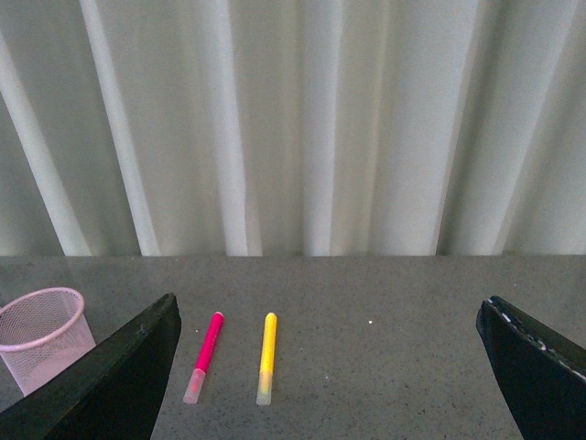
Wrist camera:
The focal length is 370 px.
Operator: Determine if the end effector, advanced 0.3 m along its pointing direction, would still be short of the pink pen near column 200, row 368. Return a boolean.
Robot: false
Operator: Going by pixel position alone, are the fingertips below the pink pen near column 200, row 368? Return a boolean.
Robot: false
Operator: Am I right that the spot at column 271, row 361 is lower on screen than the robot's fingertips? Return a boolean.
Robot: true
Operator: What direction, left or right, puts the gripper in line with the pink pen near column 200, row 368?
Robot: left
